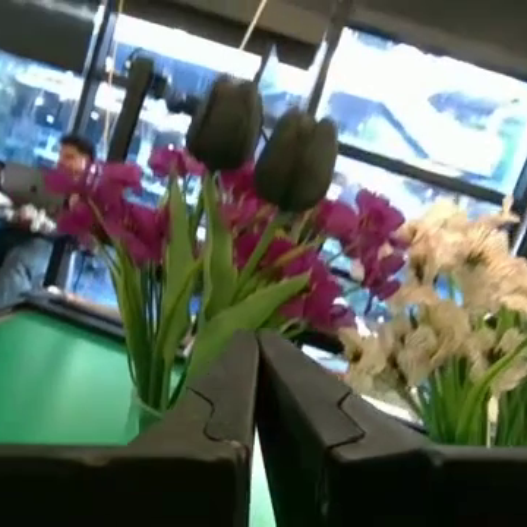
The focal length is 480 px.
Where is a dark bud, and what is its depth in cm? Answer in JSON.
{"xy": [294, 166], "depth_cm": 21.9}
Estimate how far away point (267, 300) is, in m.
0.252
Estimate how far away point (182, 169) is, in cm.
27.3
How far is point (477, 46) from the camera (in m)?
3.236
